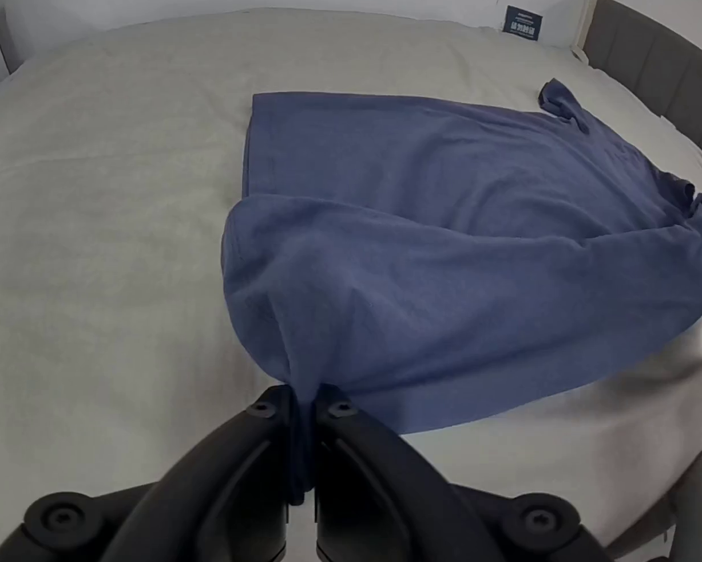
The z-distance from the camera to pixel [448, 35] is 649 millimetres.
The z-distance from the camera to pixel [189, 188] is 237 millimetres.
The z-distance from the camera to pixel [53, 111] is 290 millimetres.
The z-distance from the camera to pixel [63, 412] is 131 millimetres.
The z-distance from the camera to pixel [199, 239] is 212 millimetres.
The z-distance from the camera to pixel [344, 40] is 498 millimetres.
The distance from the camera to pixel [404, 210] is 241 millimetres.
